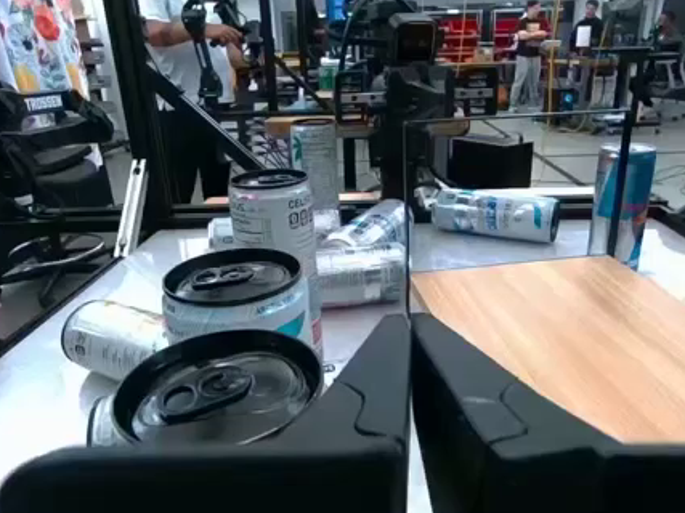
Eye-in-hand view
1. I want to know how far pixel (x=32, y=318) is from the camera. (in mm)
around 515mm
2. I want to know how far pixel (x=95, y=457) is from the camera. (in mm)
around 36mm
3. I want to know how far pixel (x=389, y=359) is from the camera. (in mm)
around 82mm
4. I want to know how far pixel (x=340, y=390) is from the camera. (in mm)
around 72mm
